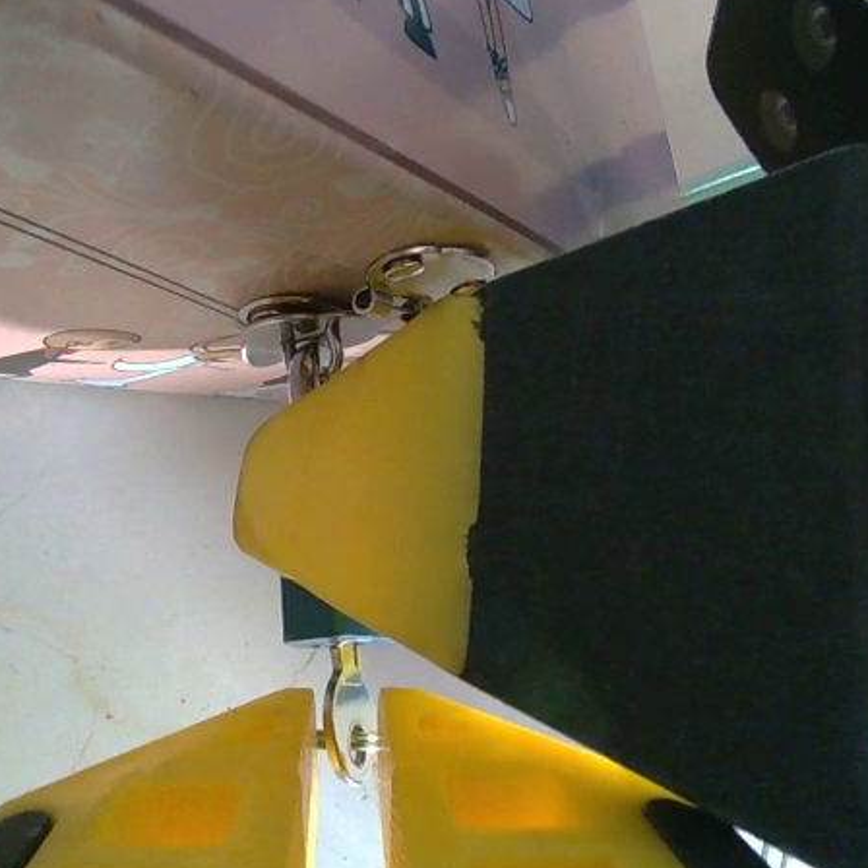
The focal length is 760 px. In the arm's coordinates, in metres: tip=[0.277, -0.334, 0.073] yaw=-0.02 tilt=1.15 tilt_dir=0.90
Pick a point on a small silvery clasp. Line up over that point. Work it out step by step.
Small silvery clasp: pixel (361, 299)
Going straight down, the gripper lands at: (65, 729)
Error right in the image ≈ -0.007 m, ignoring height (the point only appears right of the landing spot because of the viewpoint)
Error up in the image ≈ 0.054 m
Image right, in the arm's axes = (cos(yaw), sin(yaw)) = (cos(-0.02), sin(-0.02)) = (1.000, -0.020)
Image up, in the arm's axes = (-sin(yaw), cos(yaw)) = (0.020, 1.000)
Move = error right × image right + error up × image up = -0.007 × (1.000, -0.020) + 0.054 × (0.020, 1.000) = (-0.006, 0.054) m
Goal = tip + move = (0.277, -0.334) + (-0.006, 0.054) = (0.271, -0.280) m
Length of the move = √((-0.006)² + 0.054²) = 0.054 m
Already lined up (within 0.02 m)? 0.054 ≥ 0.02, so no
